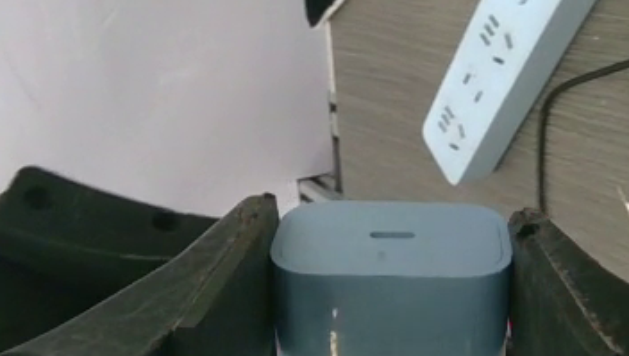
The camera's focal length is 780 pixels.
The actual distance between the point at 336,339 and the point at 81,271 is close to 9 centimetres.
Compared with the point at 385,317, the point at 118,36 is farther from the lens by 49 centimetres.
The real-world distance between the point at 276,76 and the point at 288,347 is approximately 56 centimetres.
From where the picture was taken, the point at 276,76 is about 69 centimetres away.
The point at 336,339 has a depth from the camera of 13 centimetres.
